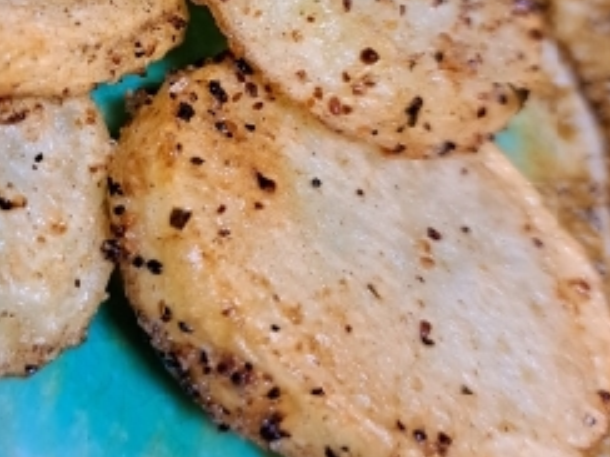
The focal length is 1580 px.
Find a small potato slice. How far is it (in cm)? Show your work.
Position in the image: (361, 295)
Edges: (116, 156), (601, 435)
Apparent size = sqrt((601 - 116)**2 + (435 - 156)**2) = 560 px
True size ~ 5.6 cm
Distance from the camera = focal length * true size / apparent size = 1580 * 5.6 / 560 = 15.8 cm
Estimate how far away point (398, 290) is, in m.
0.161
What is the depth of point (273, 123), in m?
0.164
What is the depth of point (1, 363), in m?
0.153
